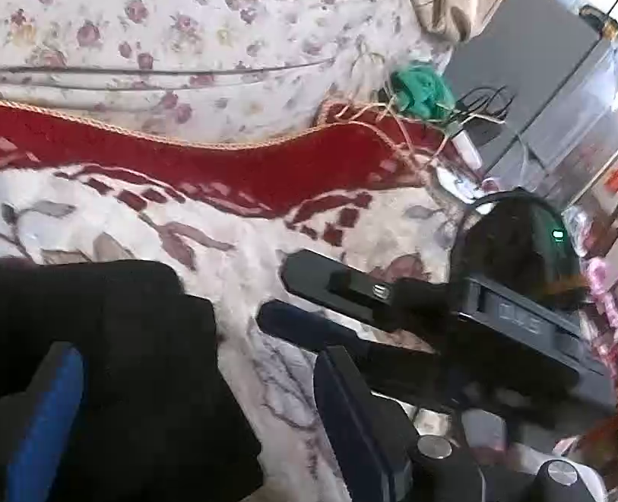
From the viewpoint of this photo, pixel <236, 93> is 55 cm away.
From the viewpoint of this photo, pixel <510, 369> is 18 cm away.
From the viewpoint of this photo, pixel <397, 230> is 55 cm away.
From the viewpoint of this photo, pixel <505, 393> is 20 cm away.
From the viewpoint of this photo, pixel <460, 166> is 72 cm away.
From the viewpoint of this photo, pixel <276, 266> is 43 cm away.
